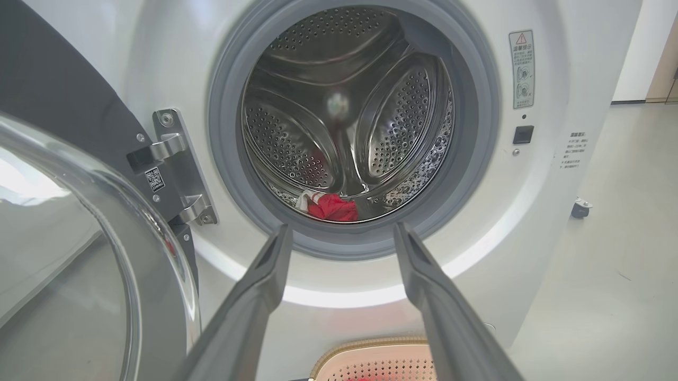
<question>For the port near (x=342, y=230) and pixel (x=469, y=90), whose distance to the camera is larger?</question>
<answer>The port near (x=342, y=230), by depth.</answer>
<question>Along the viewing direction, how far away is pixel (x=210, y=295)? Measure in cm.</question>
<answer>Looks like 33.9 cm.</answer>
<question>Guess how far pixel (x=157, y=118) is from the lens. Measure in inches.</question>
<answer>It's about 9.8 in away.</answer>
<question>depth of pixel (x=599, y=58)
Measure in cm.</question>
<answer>Close to 24.2 cm.</answer>
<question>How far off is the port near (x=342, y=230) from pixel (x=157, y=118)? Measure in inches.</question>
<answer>The distance is about 10.1 in.</answer>
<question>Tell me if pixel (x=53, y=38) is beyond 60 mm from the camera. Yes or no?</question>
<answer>Yes.</answer>
